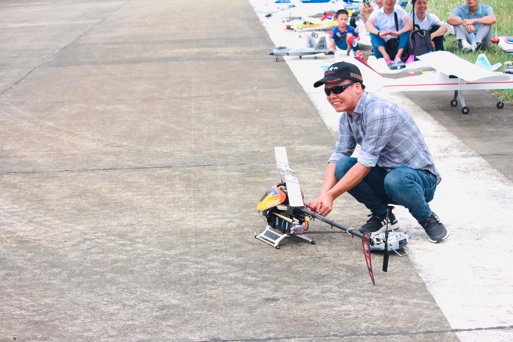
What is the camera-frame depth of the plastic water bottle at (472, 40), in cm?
1036.7
